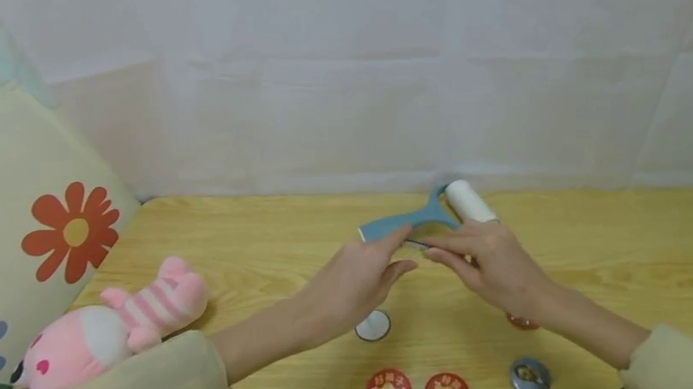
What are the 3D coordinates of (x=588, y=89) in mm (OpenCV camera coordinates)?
(343, -162, 540)

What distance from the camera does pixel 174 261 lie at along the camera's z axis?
57.7cm

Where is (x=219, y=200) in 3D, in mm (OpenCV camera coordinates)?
(-203, 9, 722)

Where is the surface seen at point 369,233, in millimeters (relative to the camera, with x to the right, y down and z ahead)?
(34, 61, 609)

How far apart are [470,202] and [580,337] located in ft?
0.990

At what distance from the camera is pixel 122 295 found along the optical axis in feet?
1.866

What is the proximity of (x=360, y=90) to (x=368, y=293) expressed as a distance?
1.071ft

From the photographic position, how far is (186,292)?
54.0 cm

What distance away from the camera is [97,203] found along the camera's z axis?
0.646 m

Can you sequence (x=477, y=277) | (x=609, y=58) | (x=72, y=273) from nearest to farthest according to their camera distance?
(x=477, y=277) → (x=609, y=58) → (x=72, y=273)

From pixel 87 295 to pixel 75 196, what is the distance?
147 mm

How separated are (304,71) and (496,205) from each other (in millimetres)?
382

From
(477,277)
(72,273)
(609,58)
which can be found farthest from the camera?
(72,273)

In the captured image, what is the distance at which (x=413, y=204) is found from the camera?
0.666 metres

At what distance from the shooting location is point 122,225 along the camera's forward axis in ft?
2.332

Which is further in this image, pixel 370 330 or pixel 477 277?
pixel 370 330

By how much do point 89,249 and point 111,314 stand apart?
0.570ft

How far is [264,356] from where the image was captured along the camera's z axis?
1.125 feet

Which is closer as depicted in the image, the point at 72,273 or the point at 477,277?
the point at 477,277

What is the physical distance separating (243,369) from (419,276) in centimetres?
31.1

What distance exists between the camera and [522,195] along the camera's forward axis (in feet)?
2.207

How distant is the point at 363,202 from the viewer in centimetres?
69.2

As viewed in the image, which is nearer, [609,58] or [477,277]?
[477,277]
